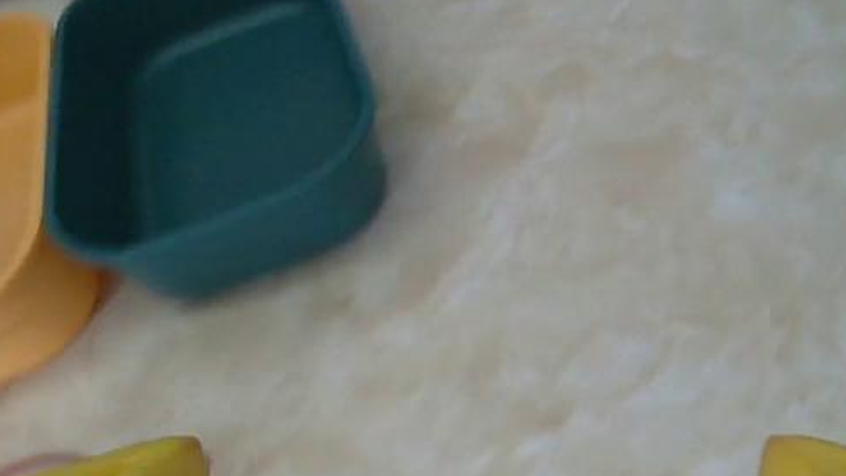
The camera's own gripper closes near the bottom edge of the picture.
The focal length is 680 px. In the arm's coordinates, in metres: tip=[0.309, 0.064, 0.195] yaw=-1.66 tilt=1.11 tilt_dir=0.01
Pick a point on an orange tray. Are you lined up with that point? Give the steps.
Orange tray: pixel (7, 302)
Where the gripper would land if lowered straight down: below the image
Gap right in the image ~ -0.237 m
Gap up in the image ~ 0.121 m
Image right, in the arm's axes = (cos(yaw), sin(yaw)) = (cos(-1.66), sin(-1.66)) = (-0.089, -0.996)
Image up, in the arm's axes = (-sin(yaw), cos(yaw)) = (0.996, -0.089)
Move = gap right * image right + gap up * image up = -0.237 * (-0.089, -0.996) + 0.121 * (0.996, -0.089) = (0.142, 0.225) m
New position = tip + move = (0.309, 0.064) + (0.142, 0.225) = (0.451, 0.289) m
Distance to move = sqrt(0.142**2 + 0.225**2) = 0.266 m
Lined up (within 0.02 m)? 0.266 >= 0.02, so no
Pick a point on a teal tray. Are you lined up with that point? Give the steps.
Teal tray: pixel (215, 158)
Where the gripper would land if lowered straight down: below the image
Gap right in the image ~ -0.194 m
Gap up in the image ~ 0.243 m
Image right, in the arm's axes = (cos(yaw), sin(yaw)) = (cos(-1.66), sin(-1.66)) = (-0.089, -0.996)
Image up, in the arm's axes = (-sin(yaw), cos(yaw)) = (0.996, -0.089)
Move = gap right * image right + gap up * image up = -0.194 * (-0.089, -0.996) + 0.243 * (0.996, -0.089) = (0.259, 0.172) m
New position = tip + move = (0.309, 0.064) + (0.259, 0.172) = (0.568, 0.236) m
Distance to move = sqrt(0.259**2 + 0.172**2) = 0.311 m
Lined up (within 0.02 m)? 0.311 >= 0.02, so no
